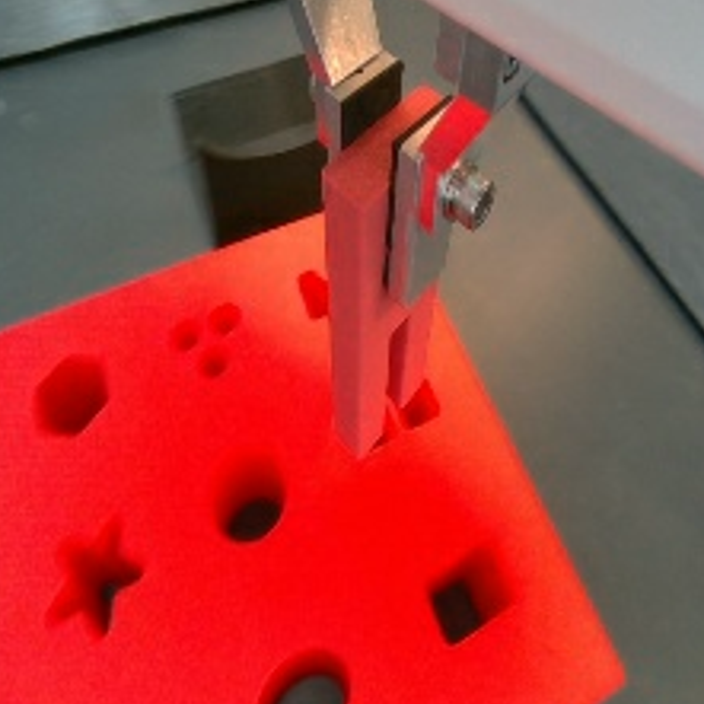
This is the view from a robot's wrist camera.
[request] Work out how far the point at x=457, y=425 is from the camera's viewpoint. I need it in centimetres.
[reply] 24.5
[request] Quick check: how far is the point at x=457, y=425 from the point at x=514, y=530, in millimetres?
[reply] 45
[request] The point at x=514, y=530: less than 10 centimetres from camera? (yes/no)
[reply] no
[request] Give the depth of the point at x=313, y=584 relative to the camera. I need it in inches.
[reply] 8.2
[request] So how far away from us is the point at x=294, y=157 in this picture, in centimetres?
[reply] 32.1
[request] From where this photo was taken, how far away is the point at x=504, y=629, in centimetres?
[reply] 20.5
